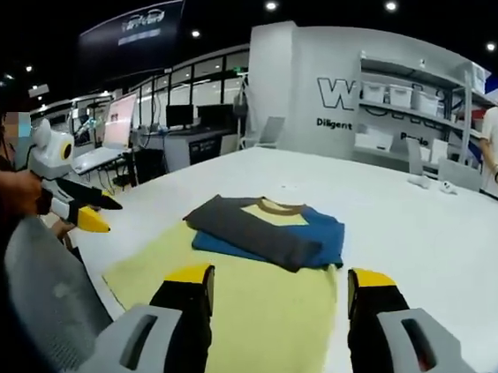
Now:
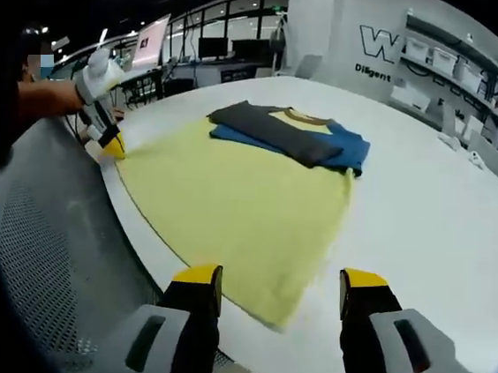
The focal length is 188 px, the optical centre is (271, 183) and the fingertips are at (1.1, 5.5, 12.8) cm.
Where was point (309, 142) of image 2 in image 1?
[289, 242]
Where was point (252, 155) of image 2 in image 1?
[238, 268]
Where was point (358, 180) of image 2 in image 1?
[341, 270]
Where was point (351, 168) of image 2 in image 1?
[333, 264]
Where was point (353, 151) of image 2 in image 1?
[331, 241]
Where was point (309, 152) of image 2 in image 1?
[292, 256]
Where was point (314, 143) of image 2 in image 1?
[294, 242]
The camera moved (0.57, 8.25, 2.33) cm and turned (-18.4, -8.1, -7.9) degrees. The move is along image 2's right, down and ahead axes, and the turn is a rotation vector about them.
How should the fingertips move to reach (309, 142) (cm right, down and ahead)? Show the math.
Same point in image 1: (289, 242)
Lens distortion: too large to triangulate
Depth ≈ 33.6 cm
Right of the camera ≈ 7.0 cm
Down from the camera ≈ -7.7 cm
Offset = (right, down, depth) − fingertips = (7.0, -7.7, 33.6) − (1.1, 5.5, 12.8) = (5.9, -13.2, 20.8) cm
Would closing now pinch that exact spot? no
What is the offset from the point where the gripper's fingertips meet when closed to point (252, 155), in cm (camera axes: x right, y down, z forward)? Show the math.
Same point in image 1: (238, 268)
Lens distortion: too large to triangulate
Depth ≈ 29.6 cm
Right of the camera = (x − centre x) × depth ÷ focal length = (252 − 271) × 29.6 ÷ 188 = -3.0 cm
Down from the camera = (y − centre y) × depth ÷ focal length = (155 − 183) × 29.6 ÷ 188 = -4.4 cm
Offset = (right, down, depth) − fingertips = (-3.0, -4.4, 29.6) − (1.1, 5.5, 12.8) = (-4.1, -9.9, 16.8) cm
Would closing now pinch that exact spot? no
